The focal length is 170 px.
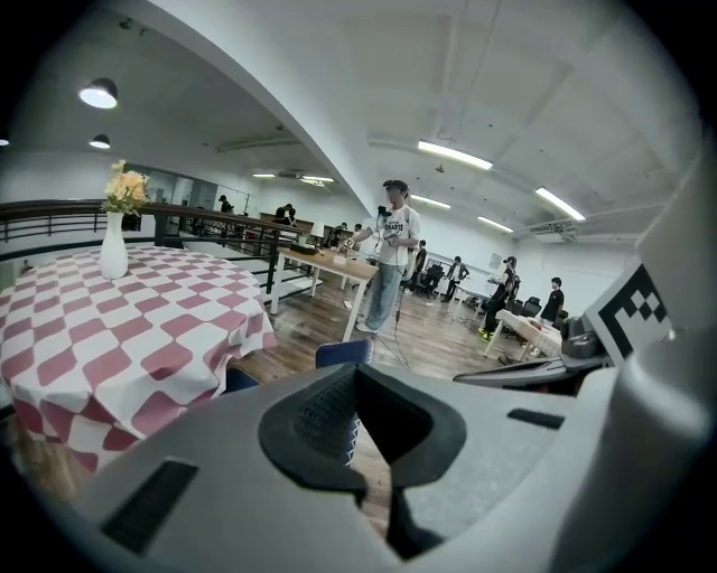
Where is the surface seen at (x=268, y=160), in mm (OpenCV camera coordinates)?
(-2840, -3971, 4357)

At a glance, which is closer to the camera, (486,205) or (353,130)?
(353,130)

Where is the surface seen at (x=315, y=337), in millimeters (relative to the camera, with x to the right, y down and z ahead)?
(-416, 537, 1626)

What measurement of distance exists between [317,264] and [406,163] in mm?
4114

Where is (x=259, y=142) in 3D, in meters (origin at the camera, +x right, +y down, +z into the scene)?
(-2.637, -3.834, 3.401)

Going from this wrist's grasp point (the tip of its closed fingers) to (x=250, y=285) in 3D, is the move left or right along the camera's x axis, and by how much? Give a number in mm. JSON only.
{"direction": "left", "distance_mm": 395}

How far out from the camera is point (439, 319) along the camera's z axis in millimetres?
3271

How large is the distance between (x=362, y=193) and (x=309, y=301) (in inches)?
133.01

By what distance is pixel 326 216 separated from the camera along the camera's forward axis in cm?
556.4

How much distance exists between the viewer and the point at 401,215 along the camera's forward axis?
169.2cm

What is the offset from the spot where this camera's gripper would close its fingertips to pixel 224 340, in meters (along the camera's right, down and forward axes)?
(-0.283, 0.066, 0.181)

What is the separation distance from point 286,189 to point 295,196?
40.6 centimetres

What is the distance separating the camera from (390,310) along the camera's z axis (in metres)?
2.003

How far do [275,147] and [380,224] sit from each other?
14.214 ft

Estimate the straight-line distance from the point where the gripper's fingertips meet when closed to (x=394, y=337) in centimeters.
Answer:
212.5

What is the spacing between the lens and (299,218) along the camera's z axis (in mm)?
5469

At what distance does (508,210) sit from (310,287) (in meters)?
6.225

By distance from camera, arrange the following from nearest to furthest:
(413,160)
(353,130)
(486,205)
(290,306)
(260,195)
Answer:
1. (290,306)
2. (353,130)
3. (413,160)
4. (486,205)
5. (260,195)

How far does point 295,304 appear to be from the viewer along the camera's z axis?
2.187 m

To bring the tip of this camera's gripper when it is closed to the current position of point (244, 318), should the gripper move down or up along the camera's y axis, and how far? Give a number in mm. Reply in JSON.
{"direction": "down", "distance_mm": 34}

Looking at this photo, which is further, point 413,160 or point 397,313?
point 413,160

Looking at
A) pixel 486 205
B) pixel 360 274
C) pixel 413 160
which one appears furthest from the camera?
pixel 486 205

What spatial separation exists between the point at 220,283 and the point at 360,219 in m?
5.677

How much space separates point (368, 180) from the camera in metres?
4.241

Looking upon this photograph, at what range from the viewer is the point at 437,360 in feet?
5.784

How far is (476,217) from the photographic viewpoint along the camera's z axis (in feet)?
16.139

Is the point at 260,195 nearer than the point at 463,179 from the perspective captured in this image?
No
